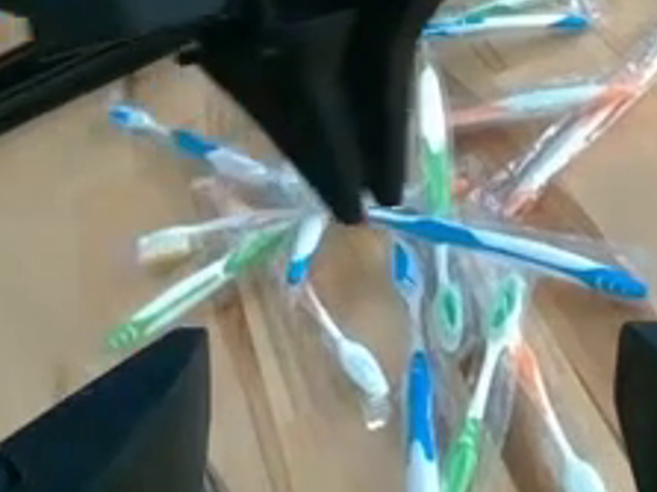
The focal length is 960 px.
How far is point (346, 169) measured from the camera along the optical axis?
12.20 inches

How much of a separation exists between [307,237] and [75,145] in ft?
0.797

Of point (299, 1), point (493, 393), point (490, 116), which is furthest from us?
point (490, 116)

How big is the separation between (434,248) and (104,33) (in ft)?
0.815

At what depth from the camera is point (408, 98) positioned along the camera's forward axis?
12.62 inches

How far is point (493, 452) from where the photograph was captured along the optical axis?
0.398 m

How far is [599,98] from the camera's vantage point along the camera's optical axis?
0.492m

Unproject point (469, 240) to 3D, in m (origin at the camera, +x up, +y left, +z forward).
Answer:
(0.003, -0.066, 0.444)

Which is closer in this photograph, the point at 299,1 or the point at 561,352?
the point at 299,1

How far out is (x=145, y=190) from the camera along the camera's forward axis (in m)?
0.586

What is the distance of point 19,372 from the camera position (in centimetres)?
52.4

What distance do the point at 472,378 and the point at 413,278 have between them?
2.49 inches

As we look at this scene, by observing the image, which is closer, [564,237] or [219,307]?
[564,237]

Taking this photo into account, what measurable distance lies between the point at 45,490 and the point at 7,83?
2.257 ft

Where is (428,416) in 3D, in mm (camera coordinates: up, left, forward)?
(-71, -42, 404)

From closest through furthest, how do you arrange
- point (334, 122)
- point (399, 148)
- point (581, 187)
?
point (334, 122) < point (399, 148) < point (581, 187)

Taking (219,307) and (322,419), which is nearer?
(322,419)

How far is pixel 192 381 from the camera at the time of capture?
0.304 ft

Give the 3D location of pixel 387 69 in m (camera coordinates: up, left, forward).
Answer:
(0.059, -0.020, 0.313)

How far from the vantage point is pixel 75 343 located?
20.64 inches

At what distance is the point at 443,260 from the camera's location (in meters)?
0.454

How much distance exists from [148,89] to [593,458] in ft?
1.337

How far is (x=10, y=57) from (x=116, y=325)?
0.302 m
